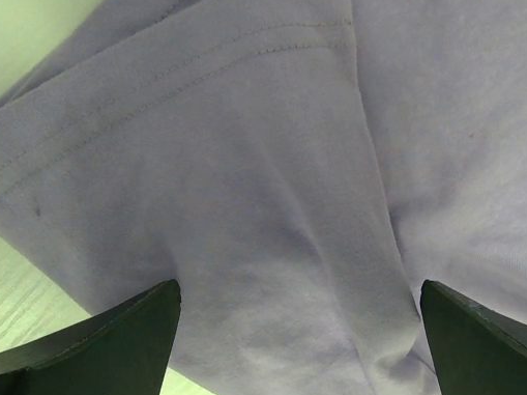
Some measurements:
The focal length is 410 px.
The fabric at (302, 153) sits 0.047 meters from the gripper's fingertips.
